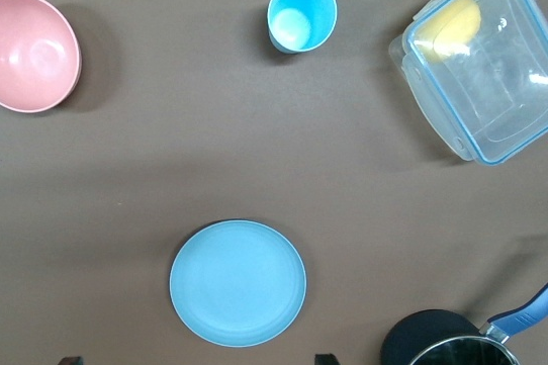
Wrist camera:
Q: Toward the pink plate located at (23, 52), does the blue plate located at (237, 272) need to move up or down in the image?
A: up
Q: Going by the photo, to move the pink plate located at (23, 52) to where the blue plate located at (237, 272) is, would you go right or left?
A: right
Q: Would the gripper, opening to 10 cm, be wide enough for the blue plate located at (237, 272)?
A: no
